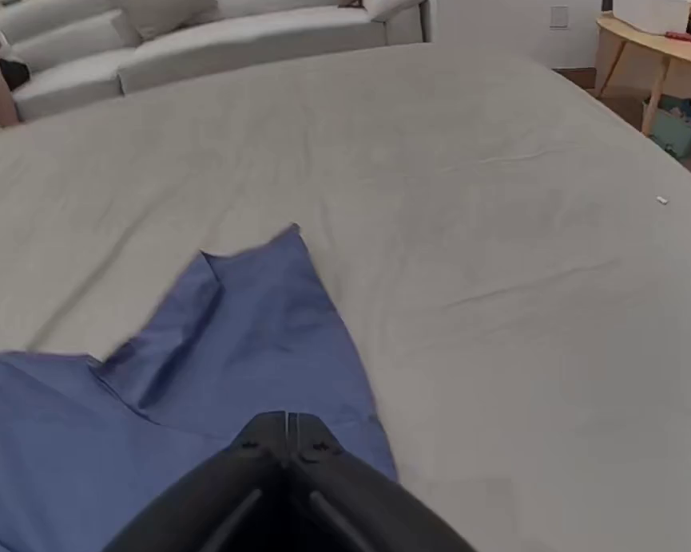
The camera sees the point at 558,214 at a depth of 46.8 cm.
For the point at 430,463 versus the point at 1,246, closer to the camera is the point at 430,463.
The estimated depth of the point at 474,484 from the camera is 28.4 cm.
From where the picture was taken, the point at 148,128 is about 74.2 cm away.
The camera is separated from the point at 385,25 by 165.6 cm.
